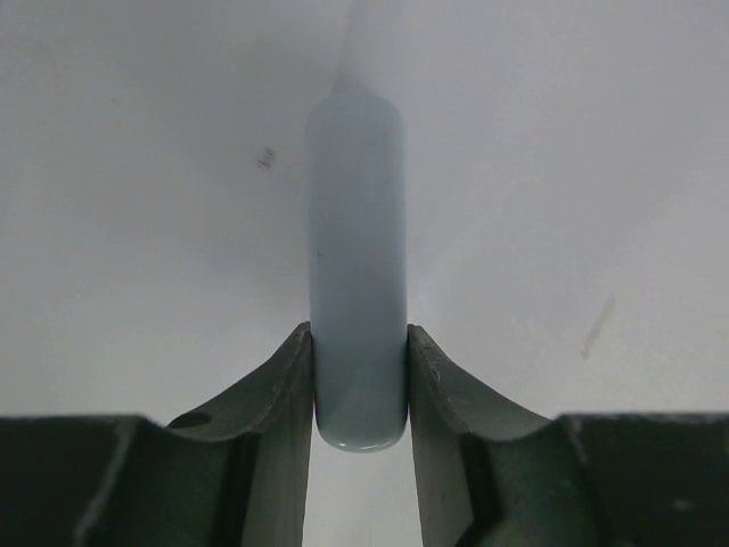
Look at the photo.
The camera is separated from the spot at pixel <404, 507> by 0.187 meters.
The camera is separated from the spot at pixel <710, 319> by 0.156 meters.
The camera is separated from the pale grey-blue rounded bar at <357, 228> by 0.129 meters.
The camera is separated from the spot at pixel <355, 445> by 0.133 meters.
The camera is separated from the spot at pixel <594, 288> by 0.154 meters.
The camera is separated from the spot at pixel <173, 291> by 0.161 meters.
